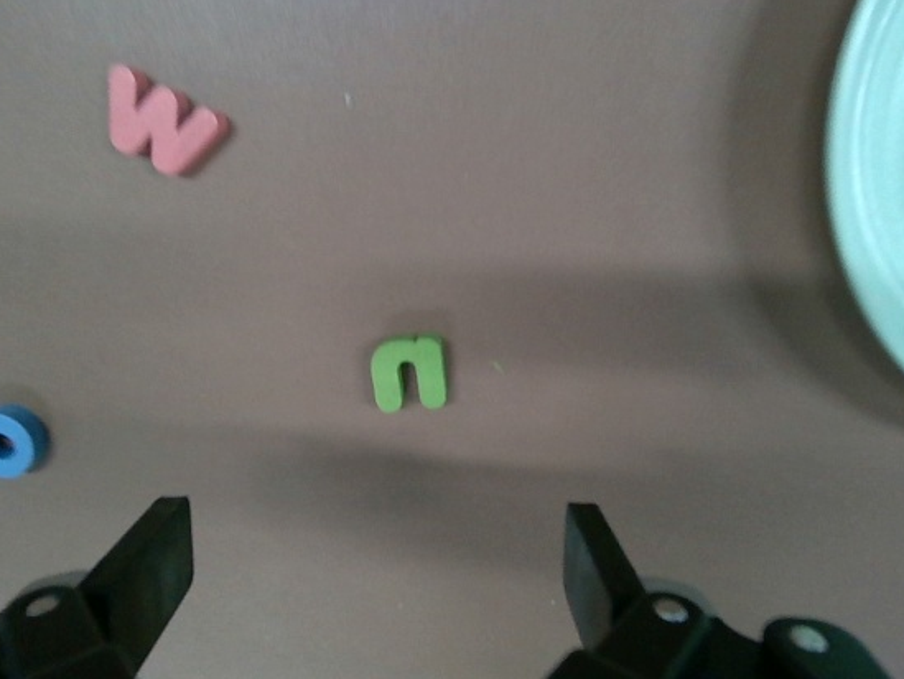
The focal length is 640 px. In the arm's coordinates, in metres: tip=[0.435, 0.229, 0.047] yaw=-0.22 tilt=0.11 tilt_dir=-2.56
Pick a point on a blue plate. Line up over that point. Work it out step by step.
Blue plate: at (888, 122)
Going straight down, the gripper lands at: (404, 429)
Error right in the picture: about 0.137 m
Error up in the picture: about 0.098 m
Picture right, in the arm's axes = (cos(yaw), sin(yaw)) = (cos(-0.22), sin(-0.22)) = (0.976, -0.218)
Picture up, in the arm's axes = (-sin(yaw), cos(yaw)) = (0.218, 0.976)
Move = error right * picture right + error up * picture up = 0.137 * (0.976, -0.218) + 0.098 * (0.218, 0.976) = (0.155, 0.066) m
Target = tip + move = (0.435, 0.229) + (0.155, 0.066) = (0.590, 0.295) m
Length of the move = sqrt(0.155^2 + 0.066^2) = 0.168 m
Lined up to begin with (within 0.02 m)? 0.168 >= 0.02, so no
